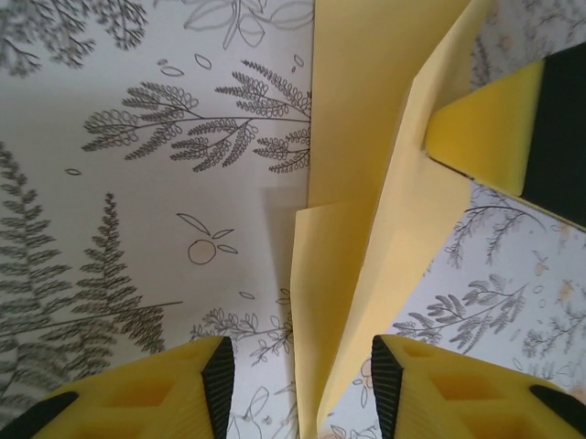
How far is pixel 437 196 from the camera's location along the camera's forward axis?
0.528 ft

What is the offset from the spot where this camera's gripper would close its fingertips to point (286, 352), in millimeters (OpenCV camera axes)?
(-5, 13, 34)

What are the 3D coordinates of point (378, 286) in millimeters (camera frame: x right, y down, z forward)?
(34, 27, 147)

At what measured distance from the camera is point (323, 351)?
5.25 inches

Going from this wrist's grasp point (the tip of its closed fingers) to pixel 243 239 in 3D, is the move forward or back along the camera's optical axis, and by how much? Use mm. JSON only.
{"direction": "forward", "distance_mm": 24}

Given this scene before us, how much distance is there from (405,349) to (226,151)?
0.077m

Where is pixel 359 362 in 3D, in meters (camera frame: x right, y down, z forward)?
(0.026, 0.058, 0.145)

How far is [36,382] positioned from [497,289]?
206mm

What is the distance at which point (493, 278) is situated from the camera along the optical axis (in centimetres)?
19.2

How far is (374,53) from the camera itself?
0.141m

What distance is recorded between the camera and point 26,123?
87 millimetres

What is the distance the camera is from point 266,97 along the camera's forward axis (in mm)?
120

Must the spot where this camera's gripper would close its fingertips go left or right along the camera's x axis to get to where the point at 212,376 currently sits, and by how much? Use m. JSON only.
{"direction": "left", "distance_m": 0.019}

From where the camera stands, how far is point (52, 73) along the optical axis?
89 mm

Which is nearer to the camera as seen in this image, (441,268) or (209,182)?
(209,182)

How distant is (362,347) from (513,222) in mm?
122

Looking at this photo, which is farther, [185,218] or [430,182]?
[430,182]

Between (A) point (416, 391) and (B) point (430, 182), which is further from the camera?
(B) point (430, 182)

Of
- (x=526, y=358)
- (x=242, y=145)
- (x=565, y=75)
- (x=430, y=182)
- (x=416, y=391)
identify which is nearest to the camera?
(x=416, y=391)

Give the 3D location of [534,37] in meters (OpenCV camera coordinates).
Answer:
(0.138, -0.105, 0.204)

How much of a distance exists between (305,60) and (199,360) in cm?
10.4

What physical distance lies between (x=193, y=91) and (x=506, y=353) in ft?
0.698

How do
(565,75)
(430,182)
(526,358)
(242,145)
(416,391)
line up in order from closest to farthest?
(416,391)
(565,75)
(242,145)
(430,182)
(526,358)

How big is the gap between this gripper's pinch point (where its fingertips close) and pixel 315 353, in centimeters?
4.2

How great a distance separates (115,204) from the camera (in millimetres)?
98

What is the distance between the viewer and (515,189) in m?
0.097

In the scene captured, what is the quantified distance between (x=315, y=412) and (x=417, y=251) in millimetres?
79
